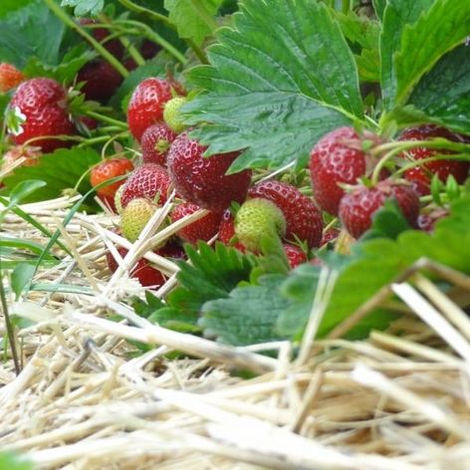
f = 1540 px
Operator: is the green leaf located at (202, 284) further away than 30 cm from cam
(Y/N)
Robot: Y
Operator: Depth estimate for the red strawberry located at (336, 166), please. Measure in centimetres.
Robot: about 64.8 cm
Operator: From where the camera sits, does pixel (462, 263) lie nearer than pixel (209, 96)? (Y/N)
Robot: Y
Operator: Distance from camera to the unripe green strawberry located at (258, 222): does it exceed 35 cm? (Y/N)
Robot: Y
